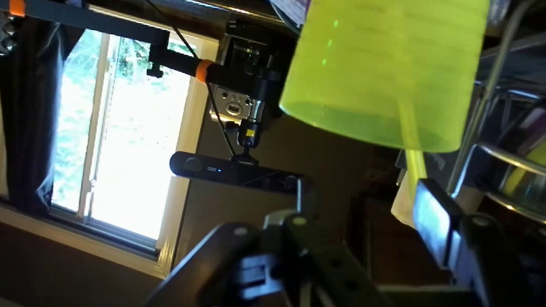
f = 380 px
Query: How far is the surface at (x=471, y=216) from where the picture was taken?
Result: 12 centimetres.
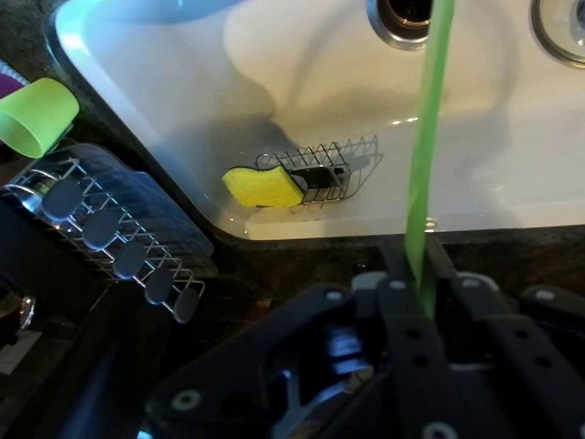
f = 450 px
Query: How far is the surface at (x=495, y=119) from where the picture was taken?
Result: 61 centimetres.
